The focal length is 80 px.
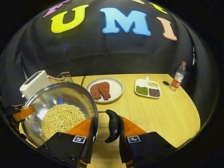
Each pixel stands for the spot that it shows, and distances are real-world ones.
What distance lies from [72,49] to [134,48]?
465mm

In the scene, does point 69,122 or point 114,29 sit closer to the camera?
point 69,122

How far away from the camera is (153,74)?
0.57m

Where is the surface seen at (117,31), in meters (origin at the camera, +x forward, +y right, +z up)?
(0.390, 0.045, 0.403)

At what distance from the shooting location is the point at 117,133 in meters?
0.09

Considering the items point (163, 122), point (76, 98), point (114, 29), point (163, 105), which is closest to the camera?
point (76, 98)

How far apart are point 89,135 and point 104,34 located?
0.56m

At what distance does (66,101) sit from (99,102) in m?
0.18

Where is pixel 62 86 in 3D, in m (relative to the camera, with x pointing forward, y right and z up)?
(0.198, -0.154, -0.008)

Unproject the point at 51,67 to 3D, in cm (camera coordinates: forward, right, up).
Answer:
(49.4, -53.4, 17.2)

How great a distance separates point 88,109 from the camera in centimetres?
17.4

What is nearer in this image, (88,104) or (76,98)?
(88,104)

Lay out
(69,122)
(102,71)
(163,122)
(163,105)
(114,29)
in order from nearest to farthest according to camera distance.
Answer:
(69,122), (163,122), (163,105), (114,29), (102,71)

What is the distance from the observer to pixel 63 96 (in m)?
0.20

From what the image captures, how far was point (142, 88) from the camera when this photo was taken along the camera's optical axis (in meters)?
0.41

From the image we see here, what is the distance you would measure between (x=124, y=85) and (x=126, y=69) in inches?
7.36

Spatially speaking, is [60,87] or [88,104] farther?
[60,87]

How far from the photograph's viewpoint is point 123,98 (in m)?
0.37

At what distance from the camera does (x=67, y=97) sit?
0.673ft

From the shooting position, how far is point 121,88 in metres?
0.42

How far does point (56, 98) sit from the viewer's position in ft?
0.65

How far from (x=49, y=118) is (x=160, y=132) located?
1.325ft

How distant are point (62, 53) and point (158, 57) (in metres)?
0.79
